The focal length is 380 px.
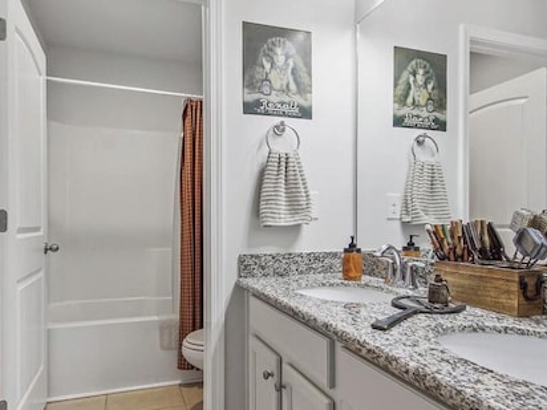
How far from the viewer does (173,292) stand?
252 centimetres

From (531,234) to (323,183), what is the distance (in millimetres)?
857

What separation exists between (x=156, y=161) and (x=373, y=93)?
1.77m

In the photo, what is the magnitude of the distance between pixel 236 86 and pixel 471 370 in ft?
4.36

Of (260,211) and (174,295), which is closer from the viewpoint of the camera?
(260,211)

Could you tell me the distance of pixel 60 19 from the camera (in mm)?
2251

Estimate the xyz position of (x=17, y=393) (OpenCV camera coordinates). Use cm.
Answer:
(-104, 77, 150)

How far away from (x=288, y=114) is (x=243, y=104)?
201 millimetres

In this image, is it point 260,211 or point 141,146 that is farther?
point 141,146

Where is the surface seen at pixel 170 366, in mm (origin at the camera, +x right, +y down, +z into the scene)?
(-676, 1061, 2459)

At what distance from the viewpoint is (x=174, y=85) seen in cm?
290

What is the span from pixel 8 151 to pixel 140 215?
143 cm

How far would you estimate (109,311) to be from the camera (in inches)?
106

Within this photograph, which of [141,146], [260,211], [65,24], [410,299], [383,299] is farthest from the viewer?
[141,146]

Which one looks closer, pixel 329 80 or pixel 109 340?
pixel 329 80

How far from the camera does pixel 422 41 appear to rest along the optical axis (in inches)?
60.7

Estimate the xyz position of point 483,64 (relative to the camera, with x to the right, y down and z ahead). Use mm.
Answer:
(652, -436, 1240)

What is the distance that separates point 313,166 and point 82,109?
74.6 inches

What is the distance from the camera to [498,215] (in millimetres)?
1195

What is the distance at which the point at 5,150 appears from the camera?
1416mm

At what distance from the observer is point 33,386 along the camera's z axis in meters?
1.76

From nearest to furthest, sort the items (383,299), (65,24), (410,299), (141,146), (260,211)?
(410,299) → (383,299) → (260,211) → (65,24) → (141,146)

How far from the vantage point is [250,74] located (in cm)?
162
